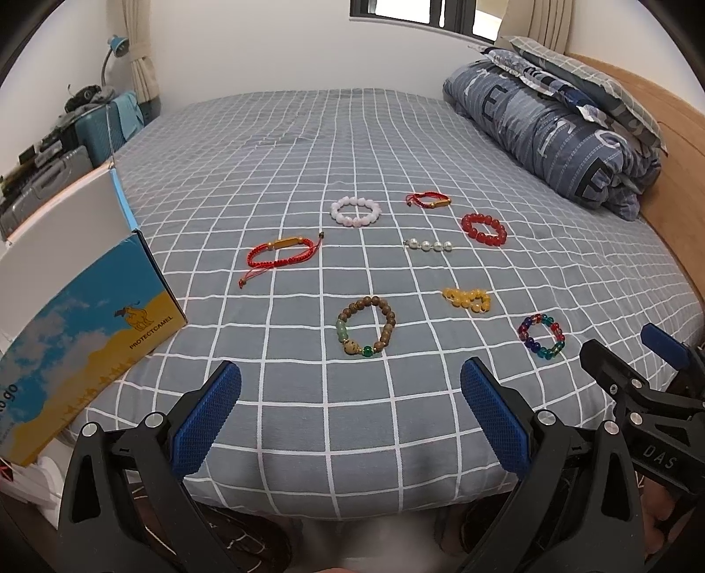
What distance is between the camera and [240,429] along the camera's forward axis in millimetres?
169

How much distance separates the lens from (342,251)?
1.004ft

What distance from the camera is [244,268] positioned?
0.282 metres

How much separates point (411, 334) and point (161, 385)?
0.228 metres

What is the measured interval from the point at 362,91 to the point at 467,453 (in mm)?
1279

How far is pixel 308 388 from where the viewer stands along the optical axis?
195 millimetres

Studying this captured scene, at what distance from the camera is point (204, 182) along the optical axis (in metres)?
0.440

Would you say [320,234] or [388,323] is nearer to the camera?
[388,323]

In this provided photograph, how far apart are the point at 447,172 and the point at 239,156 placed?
0.476 meters

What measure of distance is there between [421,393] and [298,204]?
30.3 centimetres

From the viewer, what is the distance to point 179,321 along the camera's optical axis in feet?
0.729

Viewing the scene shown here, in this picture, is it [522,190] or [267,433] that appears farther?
[522,190]

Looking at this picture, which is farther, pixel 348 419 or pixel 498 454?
pixel 348 419

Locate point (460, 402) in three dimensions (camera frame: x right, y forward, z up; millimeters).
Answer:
(87, 191, -90)

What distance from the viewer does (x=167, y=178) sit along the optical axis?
47.1 centimetres

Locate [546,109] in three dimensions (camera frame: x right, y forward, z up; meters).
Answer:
(0.560, 0.490, 0.517)

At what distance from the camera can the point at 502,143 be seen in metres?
0.733

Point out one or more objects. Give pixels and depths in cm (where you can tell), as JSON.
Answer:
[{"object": "grey checked bedspread", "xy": [308, 154], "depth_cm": 55.1}, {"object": "wooden bead bracelet", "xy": [366, 326]}, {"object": "open box", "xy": [83, 318]}]
